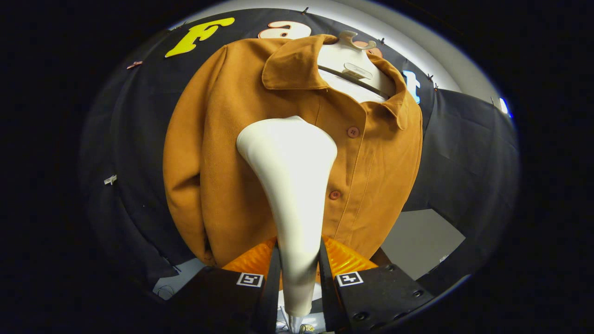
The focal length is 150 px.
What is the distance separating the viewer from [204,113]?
0.130 meters

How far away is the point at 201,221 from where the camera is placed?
0.164 meters

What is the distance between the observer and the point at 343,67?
0.155 meters

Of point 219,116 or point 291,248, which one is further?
point 219,116

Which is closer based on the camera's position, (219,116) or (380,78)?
(219,116)

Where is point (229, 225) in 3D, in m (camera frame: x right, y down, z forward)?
(-0.088, 0.075, 0.165)

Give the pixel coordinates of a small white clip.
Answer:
[110, 179]

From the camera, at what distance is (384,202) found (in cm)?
23.6

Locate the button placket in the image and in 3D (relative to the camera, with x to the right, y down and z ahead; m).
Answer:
(352, 132), at (0.064, -0.058, 0.173)

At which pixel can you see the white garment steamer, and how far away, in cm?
(292, 185), 11.0 cm

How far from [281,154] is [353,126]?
4.29 inches

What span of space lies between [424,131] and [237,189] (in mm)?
1221

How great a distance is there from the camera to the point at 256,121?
0.475ft

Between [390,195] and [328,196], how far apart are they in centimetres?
12.9

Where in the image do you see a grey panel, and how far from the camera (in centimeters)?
(417, 241), 29.5 centimeters

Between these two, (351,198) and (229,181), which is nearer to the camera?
(229,181)

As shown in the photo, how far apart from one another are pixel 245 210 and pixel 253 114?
0.407 ft

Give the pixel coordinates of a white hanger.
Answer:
(355,69)

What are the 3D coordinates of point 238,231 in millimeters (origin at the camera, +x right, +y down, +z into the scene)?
(-80, 85, 171)

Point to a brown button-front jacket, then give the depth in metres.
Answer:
(222, 139), 0.136 metres

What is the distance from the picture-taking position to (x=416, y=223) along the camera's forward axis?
0.383 m

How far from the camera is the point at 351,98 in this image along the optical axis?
14.5 centimetres

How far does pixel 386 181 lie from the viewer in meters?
0.223
